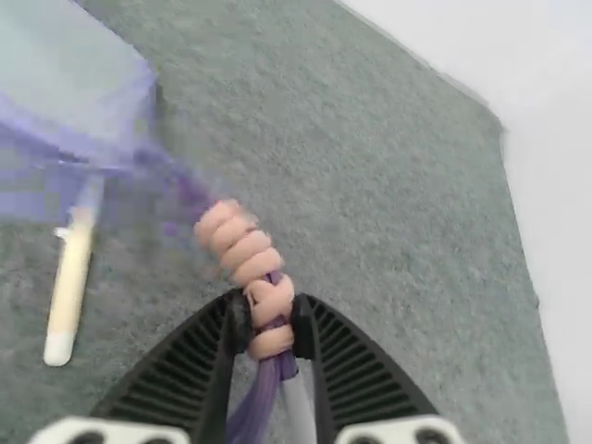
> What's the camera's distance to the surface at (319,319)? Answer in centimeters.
11.3 centimeters
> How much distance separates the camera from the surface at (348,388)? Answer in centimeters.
8.8 centimeters
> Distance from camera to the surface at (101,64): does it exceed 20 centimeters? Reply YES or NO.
YES
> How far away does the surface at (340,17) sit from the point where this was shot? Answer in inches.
19.1 inches
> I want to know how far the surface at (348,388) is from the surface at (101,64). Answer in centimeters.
27.4 centimeters
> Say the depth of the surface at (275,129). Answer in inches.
13.9 inches
